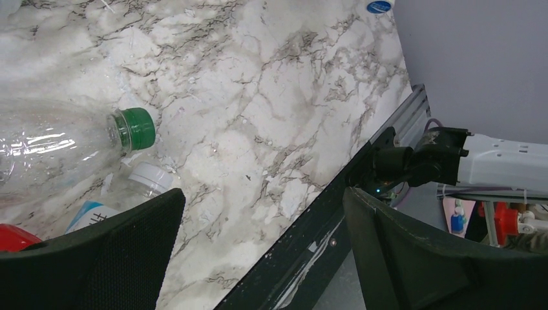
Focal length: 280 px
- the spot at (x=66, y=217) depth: 21cm.
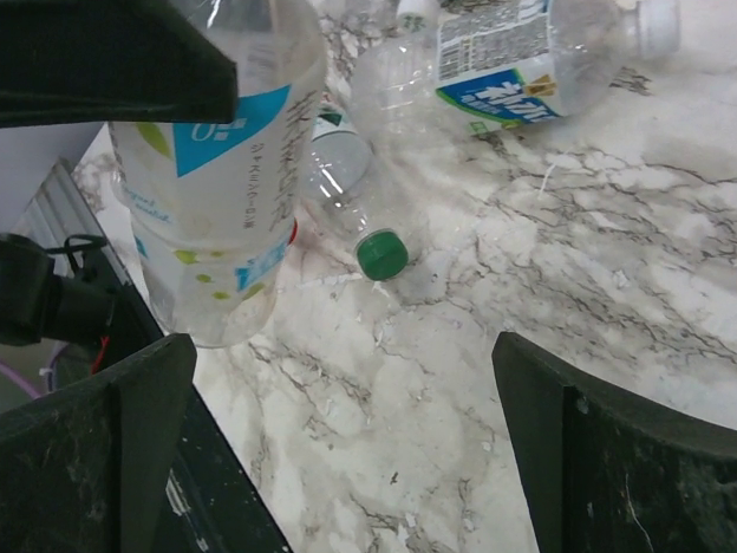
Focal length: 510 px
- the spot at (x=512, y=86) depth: 30cm.
